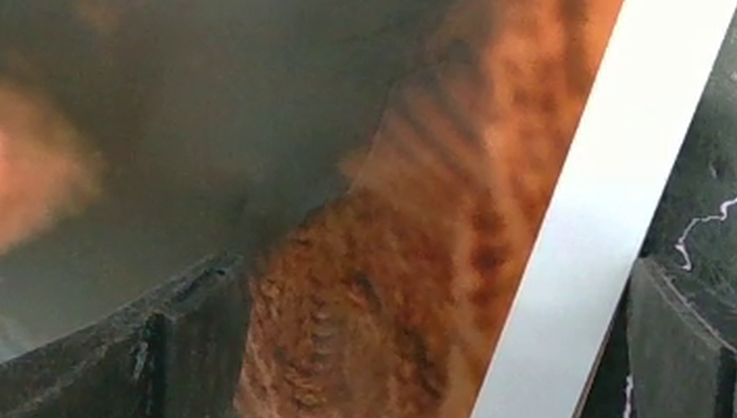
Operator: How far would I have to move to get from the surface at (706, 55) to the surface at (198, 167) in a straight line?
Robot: ~9.1 cm
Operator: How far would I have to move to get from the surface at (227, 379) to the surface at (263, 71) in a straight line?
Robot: ~5.3 cm
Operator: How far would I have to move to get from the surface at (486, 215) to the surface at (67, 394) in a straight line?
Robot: ~7.9 cm
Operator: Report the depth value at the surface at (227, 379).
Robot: Maybe 14.5 cm.
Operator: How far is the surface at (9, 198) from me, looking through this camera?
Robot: The depth is 18.2 cm.
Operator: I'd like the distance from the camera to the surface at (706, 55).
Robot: 13.2 cm, roughly.
